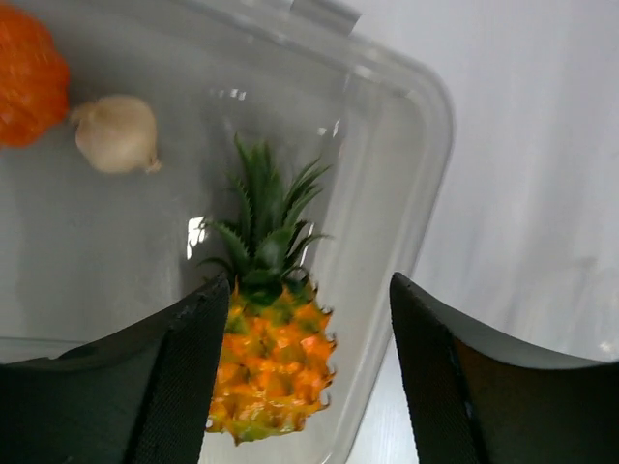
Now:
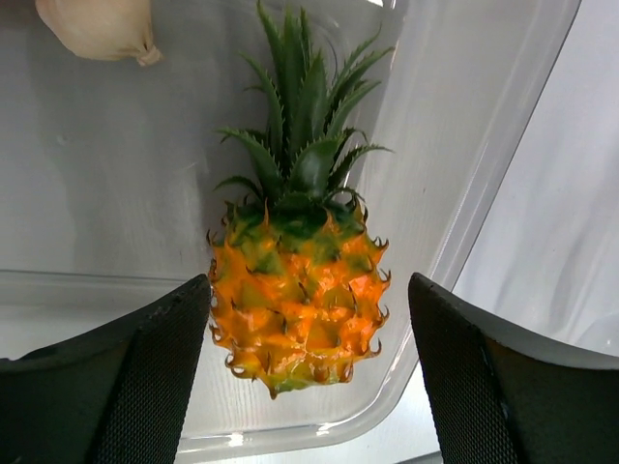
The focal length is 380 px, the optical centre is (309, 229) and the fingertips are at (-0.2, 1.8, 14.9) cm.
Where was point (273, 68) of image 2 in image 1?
[244, 178]
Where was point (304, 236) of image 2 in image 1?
[265, 303]
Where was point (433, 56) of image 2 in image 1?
[365, 170]
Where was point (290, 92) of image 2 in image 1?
[257, 195]
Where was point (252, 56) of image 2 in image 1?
[229, 169]
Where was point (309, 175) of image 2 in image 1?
[269, 257]
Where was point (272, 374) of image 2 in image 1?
[236, 421]
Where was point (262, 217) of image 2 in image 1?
[233, 289]
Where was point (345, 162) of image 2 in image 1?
[298, 247]
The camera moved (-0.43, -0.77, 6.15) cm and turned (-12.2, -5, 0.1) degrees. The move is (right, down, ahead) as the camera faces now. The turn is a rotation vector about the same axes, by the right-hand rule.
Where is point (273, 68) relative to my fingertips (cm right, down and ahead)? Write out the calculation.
Match in image 1: (244, 178)
Lens distortion: small
Without the rotation = (244, 178) rotated by (12.2, 5, -0.1) degrees = (275, 93)
Parallax in y = 93 - 68 = 25 px
Pixels from centre = 93 - 229 = -136 px
Depth = (focal length × move down - pixels from centre × move ahead) / parallax = (380 × (-0.77) - (-136) × 6.15) / 25 = (-292.6 - (-836.4)) / 25 = 543.8 / 25 = 21.8 cm
Right of the camera = (x - centre x) × depth / focal length = (273 - 309) × 21.8 / 380 = -2.1 cm
Down from the camera = (y - centre y) × depth / focal length = (68 - 229) × 21.8 / 380 = -9.2 cm
Offset = (right, down, depth) - fingertips = (-2.1, -9.2, 21.8) - (-0.2, 1.8, 14.9) = (-1.9, -11.0, 6.9) cm
Between the fingers? no
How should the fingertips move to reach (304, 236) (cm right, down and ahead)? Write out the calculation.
Match in image 1: (265, 303)
Lens distortion: small
Without the rotation = (265, 303) rotated by (12.2, 5, -0.1) degrees = (299, 221)
Parallax in y = 221 - 236 = -15 px
Pixels from centre = 221 - 229 = -8 px
Depth = (focal length × move down - pixels from centre × move ahead) / parallax = (380 × (-0.77) - (-8) × 6.15) / (-15) = (-292.6 - (-49.2)) / (-15) = -243.4 / (-15) = 16.2 cm
Right of the camera = (x - centre x) × depth / focal length = (304 - 309) × 16.2 / 380 = -0.2 cm
Down from the camera = (y - centre y) × depth / focal length = (236 - 229) × 16.2 / 380 = 0.3 cm
Offset = (right, down, depth) - fingertips = (-0.2, 0.3, 16.2) - (-0.2, 1.8, 14.9) = (0.0, -1.5, 1.3) cm
Between the fingers? no
